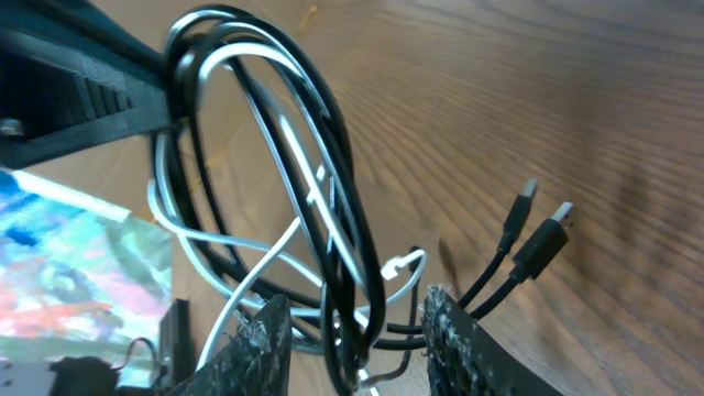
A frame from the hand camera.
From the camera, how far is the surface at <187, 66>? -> 12.0 cm
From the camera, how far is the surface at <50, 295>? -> 90.8 cm
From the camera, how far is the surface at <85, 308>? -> 96.3 cm
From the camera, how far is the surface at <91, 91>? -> 12.3 cm
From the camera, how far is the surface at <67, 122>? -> 12.9 cm
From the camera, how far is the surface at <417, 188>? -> 33.9 cm
